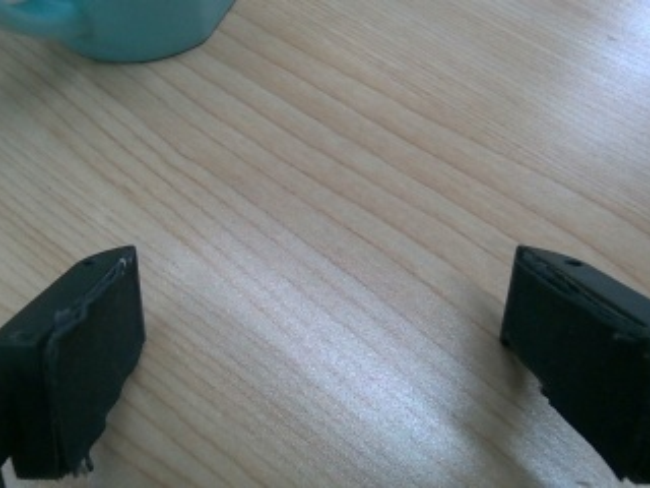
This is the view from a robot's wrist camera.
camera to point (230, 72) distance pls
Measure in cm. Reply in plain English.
It's 14.0 cm away.
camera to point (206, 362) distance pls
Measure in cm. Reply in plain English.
It's 9.7 cm away.
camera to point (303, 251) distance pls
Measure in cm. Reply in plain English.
It's 11.2 cm away.
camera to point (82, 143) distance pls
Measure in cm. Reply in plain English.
It's 12.3 cm away.
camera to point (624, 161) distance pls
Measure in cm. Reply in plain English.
It's 13.3 cm away.
